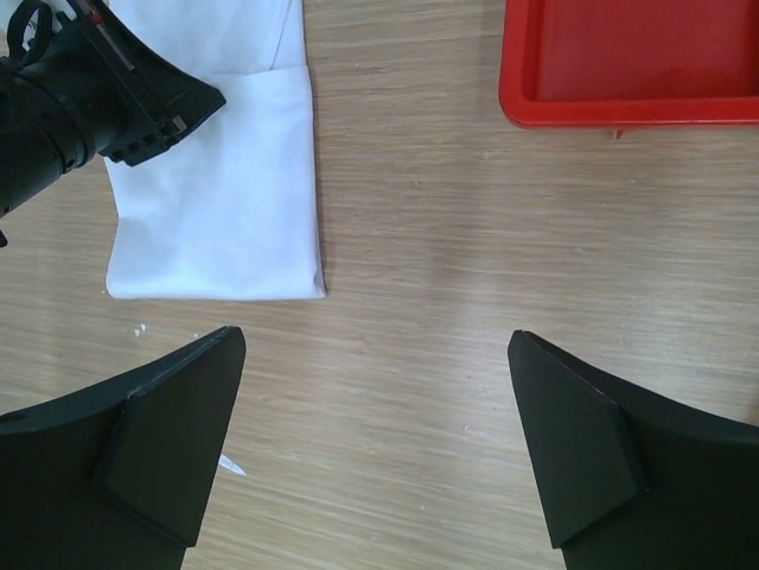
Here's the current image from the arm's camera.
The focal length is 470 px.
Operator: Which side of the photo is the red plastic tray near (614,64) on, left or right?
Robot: right
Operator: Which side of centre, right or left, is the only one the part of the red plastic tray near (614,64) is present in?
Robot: right
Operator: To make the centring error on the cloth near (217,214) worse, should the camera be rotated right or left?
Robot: right
